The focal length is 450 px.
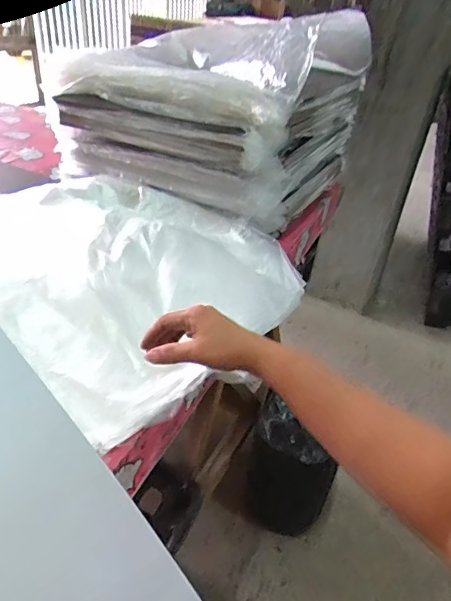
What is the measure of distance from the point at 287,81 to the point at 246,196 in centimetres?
18.8

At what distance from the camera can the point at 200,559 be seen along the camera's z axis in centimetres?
130.5

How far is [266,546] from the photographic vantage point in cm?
120.0

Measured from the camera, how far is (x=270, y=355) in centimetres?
40.6

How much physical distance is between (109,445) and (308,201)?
65.7cm

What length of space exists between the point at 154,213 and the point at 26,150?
1.707 ft

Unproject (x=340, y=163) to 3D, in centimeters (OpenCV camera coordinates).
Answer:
(27.5, -32.9, 107.3)

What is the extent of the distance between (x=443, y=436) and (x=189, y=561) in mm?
1172

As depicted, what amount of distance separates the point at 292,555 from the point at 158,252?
37.52 inches

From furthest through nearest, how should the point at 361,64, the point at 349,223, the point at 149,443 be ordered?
the point at 349,223 → the point at 361,64 → the point at 149,443

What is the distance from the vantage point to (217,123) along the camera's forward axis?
732 millimetres

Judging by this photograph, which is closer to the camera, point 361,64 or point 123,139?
point 123,139

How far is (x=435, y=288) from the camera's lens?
2.033m

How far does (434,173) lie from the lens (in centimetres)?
232.3

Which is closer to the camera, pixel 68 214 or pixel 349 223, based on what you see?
pixel 68 214

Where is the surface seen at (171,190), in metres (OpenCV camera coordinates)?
(-0.098, -0.200, 0.817)

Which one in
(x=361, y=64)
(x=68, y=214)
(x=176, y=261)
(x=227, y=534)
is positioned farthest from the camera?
(x=227, y=534)

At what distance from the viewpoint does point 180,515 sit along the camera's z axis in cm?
95.6

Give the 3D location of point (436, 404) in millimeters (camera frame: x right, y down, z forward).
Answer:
(824, 405, 1757)

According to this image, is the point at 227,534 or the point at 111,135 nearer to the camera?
the point at 111,135

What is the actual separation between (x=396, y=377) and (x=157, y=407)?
1.545 meters

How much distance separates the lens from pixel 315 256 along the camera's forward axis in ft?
6.736

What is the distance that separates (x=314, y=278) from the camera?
2118mm
